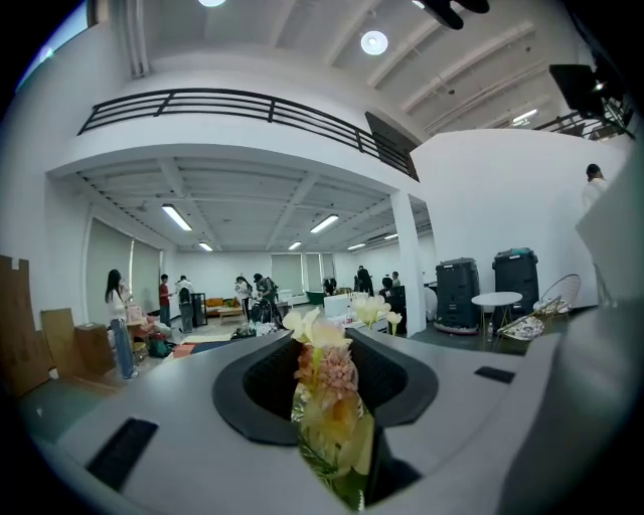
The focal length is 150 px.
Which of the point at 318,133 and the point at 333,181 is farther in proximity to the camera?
the point at 333,181

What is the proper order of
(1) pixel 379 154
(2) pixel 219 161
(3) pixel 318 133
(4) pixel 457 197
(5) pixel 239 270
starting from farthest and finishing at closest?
(5) pixel 239 270 → (1) pixel 379 154 → (4) pixel 457 197 → (3) pixel 318 133 → (2) pixel 219 161

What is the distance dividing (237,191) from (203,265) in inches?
158.41

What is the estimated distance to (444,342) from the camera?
157.5 cm

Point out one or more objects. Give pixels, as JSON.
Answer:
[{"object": "flowers", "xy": [329, 412]}]

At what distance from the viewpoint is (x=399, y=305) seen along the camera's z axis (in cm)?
243.3

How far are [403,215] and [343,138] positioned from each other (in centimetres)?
163.8

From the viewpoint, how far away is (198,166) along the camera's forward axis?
1.538 meters

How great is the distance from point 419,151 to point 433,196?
3.916 ft

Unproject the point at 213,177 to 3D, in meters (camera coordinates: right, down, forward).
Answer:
(-1.636, -1.178, 1.841)

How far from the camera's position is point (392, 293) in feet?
8.217

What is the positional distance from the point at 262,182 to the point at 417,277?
2.911 m

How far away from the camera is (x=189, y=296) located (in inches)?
133.46

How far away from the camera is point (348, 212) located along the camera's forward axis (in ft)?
12.279

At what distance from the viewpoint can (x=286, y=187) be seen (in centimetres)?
247.1

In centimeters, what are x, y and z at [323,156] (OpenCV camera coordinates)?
(0.2, -119.7, 163.4)

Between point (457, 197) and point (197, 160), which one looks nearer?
point (197, 160)

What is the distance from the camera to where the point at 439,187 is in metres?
2.471
